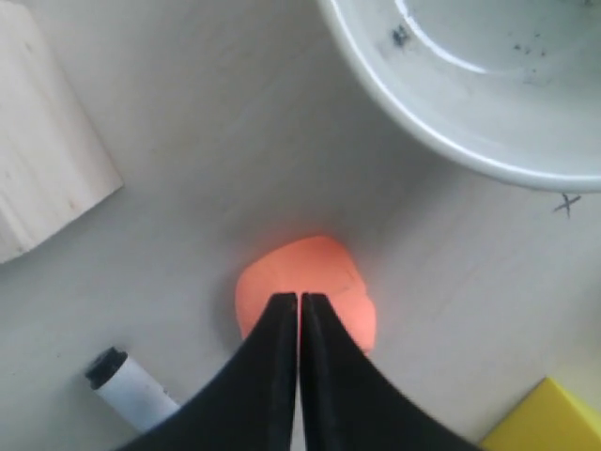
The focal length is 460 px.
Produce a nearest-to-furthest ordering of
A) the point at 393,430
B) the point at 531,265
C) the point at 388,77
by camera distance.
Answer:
the point at 393,430, the point at 388,77, the point at 531,265

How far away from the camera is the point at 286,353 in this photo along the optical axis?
8.7 cm

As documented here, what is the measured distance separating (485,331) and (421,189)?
6.1cm

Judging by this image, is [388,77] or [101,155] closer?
[388,77]

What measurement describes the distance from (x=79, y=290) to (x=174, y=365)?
0.044 meters

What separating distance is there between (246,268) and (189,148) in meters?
0.047

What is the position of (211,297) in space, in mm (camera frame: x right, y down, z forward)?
(-32, 34, 169)

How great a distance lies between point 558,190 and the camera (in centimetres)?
10.5

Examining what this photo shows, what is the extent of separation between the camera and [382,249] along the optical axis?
0.166 metres

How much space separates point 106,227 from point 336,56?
97 mm

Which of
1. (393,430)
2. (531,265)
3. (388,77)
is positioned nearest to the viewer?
(393,430)

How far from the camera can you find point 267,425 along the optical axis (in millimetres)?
63

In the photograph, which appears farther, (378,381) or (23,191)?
(23,191)

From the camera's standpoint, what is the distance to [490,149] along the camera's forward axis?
0.107 m

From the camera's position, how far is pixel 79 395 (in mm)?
178

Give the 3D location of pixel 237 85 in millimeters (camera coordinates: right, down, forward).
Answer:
(-20, -39, 151)

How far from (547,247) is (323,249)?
0.081 meters

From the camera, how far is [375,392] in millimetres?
74

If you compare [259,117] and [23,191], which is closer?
[23,191]

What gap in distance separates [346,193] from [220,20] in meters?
0.069

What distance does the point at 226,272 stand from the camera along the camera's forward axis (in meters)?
0.167

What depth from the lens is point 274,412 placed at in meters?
0.067

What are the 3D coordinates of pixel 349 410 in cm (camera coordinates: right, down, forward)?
(0.7, 3.0, 6.8)
